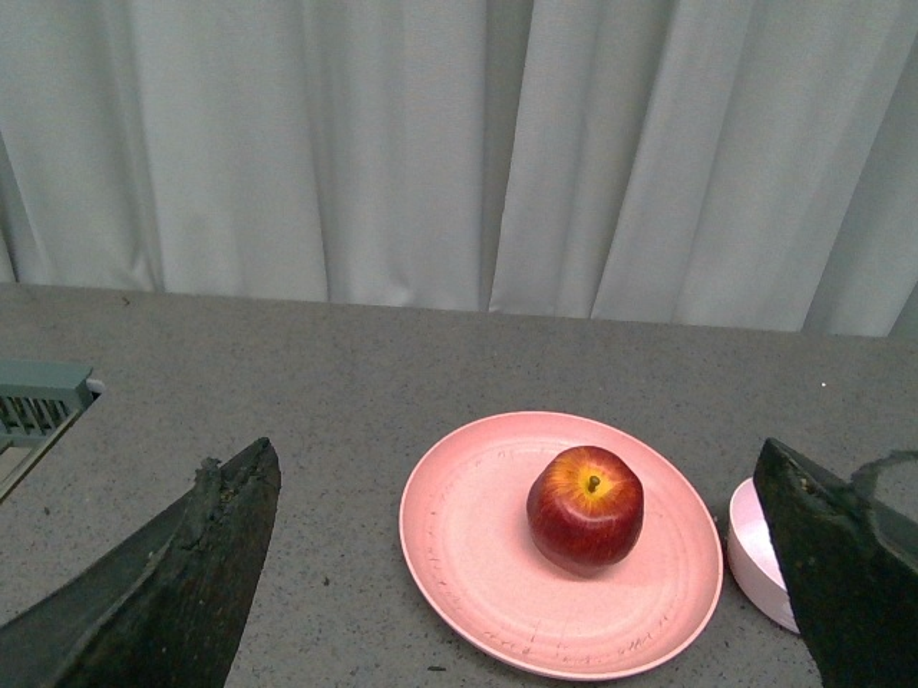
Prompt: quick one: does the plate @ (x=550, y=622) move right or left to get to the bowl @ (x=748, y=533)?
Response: right

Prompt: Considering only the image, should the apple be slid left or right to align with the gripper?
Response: left

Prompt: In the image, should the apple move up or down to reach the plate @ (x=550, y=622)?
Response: down

